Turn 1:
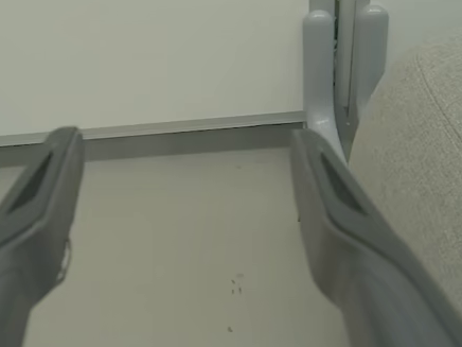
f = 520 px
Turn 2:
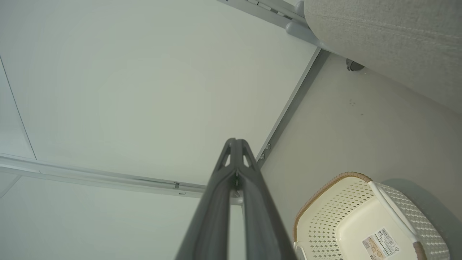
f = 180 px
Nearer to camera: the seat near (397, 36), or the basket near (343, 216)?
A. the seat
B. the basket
A.
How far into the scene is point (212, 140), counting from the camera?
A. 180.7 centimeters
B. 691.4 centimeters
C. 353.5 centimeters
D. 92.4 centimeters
D.
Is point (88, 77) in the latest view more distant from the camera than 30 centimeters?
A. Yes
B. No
A.
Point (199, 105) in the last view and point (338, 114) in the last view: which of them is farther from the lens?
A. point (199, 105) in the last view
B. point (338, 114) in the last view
A.
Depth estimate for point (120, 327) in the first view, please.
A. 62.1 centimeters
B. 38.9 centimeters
A.
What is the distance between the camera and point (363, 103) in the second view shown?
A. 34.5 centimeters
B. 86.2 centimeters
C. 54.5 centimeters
C.
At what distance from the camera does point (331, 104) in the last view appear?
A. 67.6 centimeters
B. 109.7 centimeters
A.
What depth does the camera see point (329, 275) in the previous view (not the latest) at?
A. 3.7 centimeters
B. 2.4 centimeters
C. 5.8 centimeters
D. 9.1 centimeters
D.
